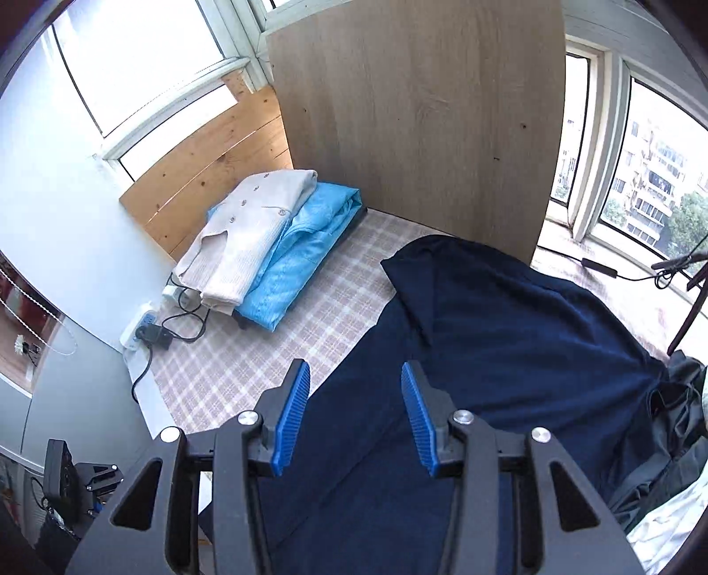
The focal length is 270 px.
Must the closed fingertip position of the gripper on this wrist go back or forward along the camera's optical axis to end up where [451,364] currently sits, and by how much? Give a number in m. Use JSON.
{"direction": "forward", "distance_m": 0.146}

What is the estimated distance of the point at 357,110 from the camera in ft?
1.15

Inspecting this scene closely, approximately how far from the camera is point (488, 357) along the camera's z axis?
267 mm

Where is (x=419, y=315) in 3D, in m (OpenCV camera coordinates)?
(0.074, 0.025, 0.309)

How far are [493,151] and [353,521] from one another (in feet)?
1.49

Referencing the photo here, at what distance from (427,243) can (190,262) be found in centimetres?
37.7

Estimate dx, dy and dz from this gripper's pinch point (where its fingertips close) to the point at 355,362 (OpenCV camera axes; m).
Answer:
(-0.001, 0.042, 0.174)

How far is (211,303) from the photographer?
0.35 metres

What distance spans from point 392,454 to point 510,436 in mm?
208

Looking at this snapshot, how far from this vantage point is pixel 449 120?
279 millimetres

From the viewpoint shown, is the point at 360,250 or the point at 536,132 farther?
the point at 360,250

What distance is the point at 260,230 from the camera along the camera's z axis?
354 millimetres

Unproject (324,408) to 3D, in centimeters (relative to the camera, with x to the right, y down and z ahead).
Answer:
(-3.6, 12.9, 28.5)

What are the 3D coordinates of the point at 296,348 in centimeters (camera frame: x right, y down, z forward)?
(-8.2, 7.5, 36.3)

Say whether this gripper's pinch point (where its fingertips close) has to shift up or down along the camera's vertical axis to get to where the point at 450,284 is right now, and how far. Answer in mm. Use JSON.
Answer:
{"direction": "up", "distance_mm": 49}

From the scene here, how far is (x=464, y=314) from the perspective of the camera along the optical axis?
12.08 inches

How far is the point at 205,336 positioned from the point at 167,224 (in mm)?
262

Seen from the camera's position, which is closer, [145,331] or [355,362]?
[355,362]

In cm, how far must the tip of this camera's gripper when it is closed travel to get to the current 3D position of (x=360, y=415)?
16.8

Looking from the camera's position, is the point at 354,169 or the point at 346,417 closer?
the point at 346,417

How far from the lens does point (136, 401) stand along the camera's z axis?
374 mm

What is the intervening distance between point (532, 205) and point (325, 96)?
359 mm

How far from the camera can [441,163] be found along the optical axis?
33.8 cm

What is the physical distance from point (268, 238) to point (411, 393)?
12.43 inches

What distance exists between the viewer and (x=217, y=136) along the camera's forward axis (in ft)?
1.50
